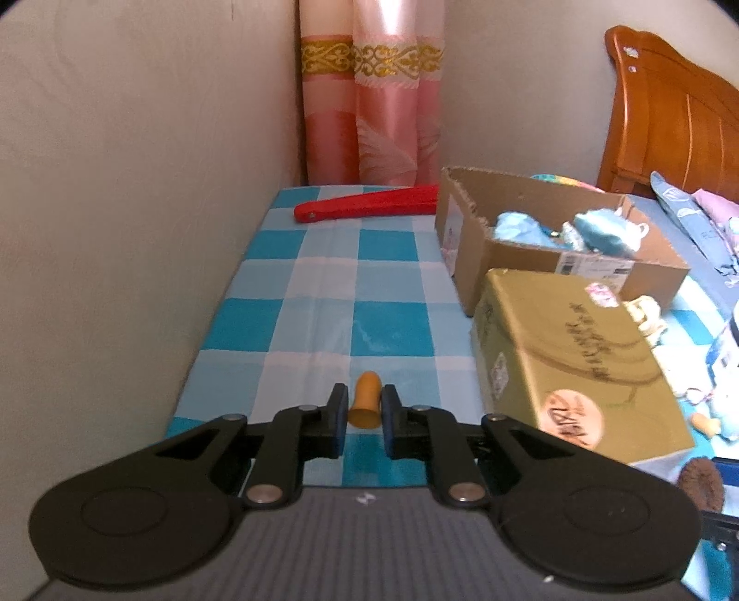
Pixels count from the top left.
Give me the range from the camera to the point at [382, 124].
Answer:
I'd say 43.7 cm.
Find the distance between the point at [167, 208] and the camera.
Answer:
Its depth is about 17.7 cm.
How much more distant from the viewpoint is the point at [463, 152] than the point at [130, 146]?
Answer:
Around 88.2 cm, I think.
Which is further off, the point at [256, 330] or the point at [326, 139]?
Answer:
The point at [326, 139] is the more distant one.
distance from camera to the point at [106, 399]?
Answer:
12.4 cm or so.
